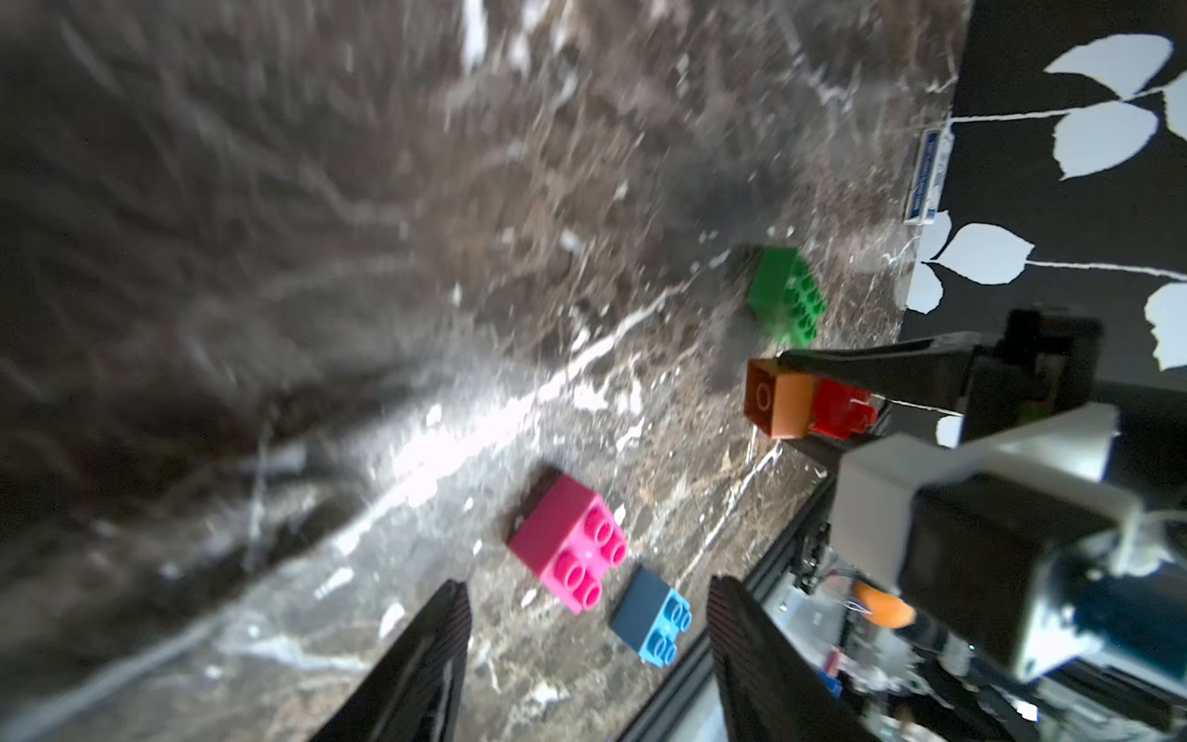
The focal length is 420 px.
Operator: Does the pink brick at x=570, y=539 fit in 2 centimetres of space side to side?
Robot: nope
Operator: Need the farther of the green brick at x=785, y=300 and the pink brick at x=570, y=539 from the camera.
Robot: green brick
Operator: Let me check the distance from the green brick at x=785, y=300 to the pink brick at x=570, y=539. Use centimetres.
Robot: 16.8
